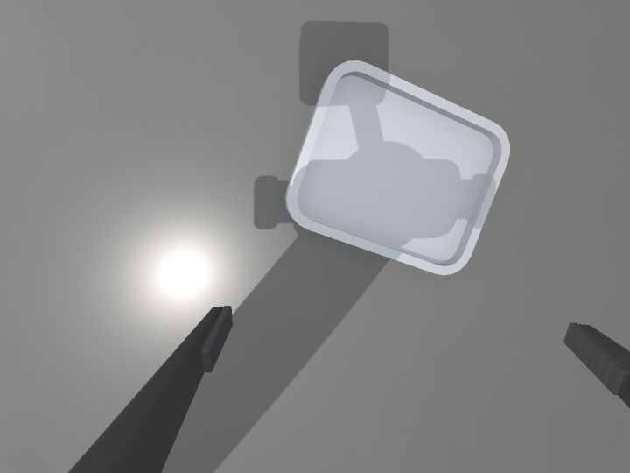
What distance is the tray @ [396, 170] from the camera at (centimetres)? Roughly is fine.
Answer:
23 cm
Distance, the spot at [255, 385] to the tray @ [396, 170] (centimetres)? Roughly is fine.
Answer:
17 cm
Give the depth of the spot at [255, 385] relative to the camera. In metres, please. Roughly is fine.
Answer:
0.24 m
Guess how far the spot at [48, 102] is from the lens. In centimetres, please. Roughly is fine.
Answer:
19 cm
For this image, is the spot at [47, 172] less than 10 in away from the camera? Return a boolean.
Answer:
True
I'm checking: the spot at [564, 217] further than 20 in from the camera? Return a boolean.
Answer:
False
